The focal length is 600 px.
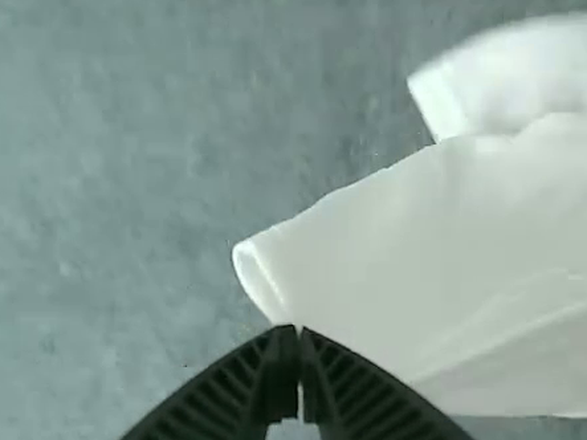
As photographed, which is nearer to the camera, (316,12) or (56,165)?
(316,12)

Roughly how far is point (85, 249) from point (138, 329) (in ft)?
0.173

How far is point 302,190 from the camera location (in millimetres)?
294

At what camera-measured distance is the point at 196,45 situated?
1.057 ft

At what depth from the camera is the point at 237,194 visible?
0.999 feet

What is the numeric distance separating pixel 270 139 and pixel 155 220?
74 millimetres

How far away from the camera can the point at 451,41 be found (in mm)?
284

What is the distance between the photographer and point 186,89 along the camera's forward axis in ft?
1.053

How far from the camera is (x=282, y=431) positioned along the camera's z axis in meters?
0.282

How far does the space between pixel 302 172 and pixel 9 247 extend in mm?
170

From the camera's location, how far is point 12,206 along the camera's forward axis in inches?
13.48

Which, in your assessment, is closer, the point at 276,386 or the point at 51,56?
the point at 276,386

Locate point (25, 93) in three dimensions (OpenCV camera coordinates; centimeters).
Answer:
(-14.9, -7.0, 34.9)

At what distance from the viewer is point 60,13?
34.9 centimetres

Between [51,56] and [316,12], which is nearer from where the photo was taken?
[316,12]

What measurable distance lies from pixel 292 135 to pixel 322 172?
25 mm

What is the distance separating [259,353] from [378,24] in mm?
218

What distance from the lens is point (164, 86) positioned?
0.325 metres

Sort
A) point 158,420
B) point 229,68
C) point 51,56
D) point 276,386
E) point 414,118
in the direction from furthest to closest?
point 51,56 > point 229,68 > point 414,118 > point 276,386 > point 158,420

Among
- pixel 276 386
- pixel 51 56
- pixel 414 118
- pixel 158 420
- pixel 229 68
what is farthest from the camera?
pixel 51 56

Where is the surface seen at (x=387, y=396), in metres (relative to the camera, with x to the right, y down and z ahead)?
(0.017, 0.031, 0.104)

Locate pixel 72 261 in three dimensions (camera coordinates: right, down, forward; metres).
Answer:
(-0.118, 0.022, 0.328)

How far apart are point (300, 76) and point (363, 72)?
0.032m
